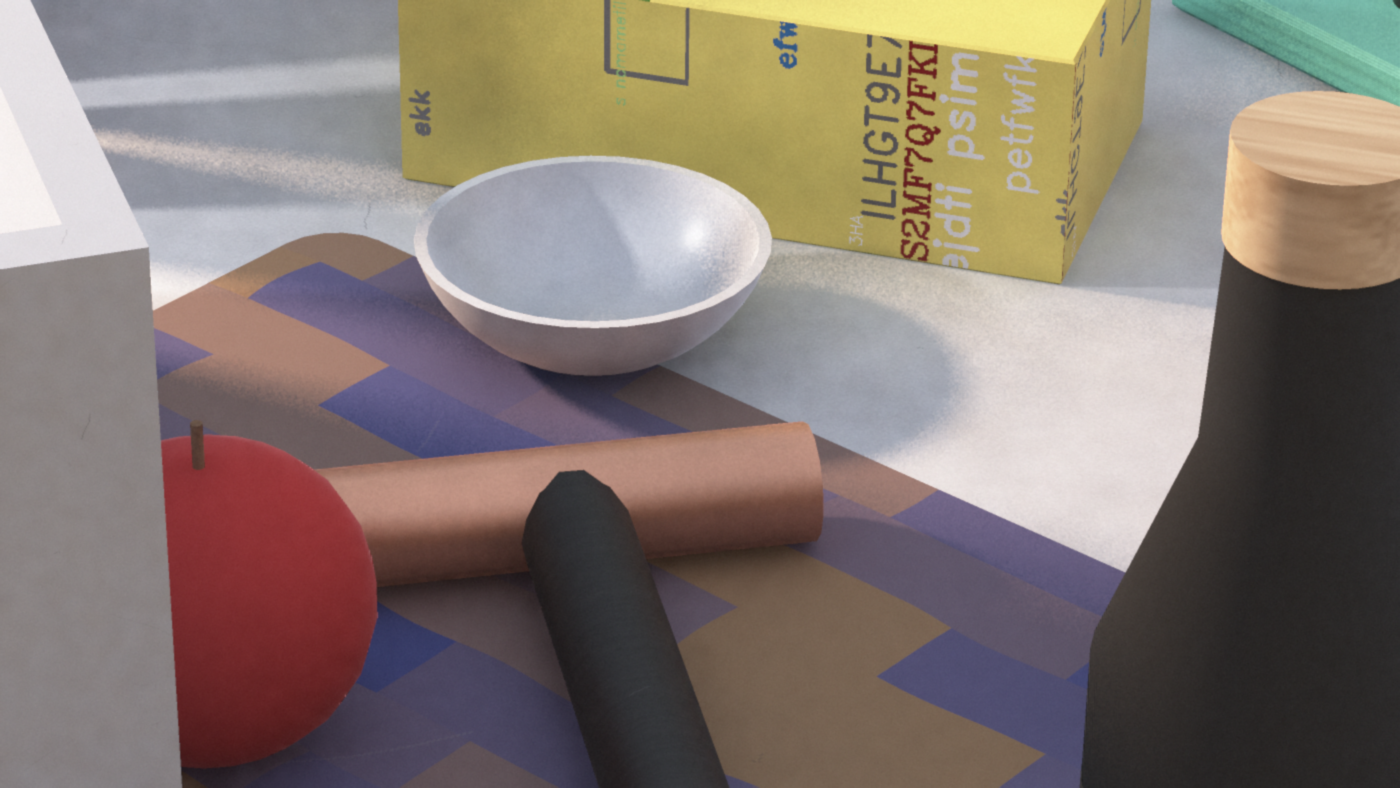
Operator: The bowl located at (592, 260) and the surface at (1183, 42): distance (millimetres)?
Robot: Close to 213 millimeters.
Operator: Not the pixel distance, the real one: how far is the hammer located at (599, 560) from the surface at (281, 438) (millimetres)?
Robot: I get 120 millimeters.
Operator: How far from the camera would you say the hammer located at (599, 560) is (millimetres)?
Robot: Depth: 901 millimeters.
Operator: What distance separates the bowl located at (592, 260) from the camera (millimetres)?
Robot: Roughly 1053 millimeters.
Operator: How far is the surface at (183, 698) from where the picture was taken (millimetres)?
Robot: It's roughly 845 millimeters from the lens.
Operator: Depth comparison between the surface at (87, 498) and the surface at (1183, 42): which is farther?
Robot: It's the surface at (1183, 42).
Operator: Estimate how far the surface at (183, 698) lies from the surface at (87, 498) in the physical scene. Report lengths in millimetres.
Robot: Just about 218 millimeters.
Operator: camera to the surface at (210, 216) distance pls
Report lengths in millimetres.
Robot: Roughly 1085 millimeters from the viewpoint.
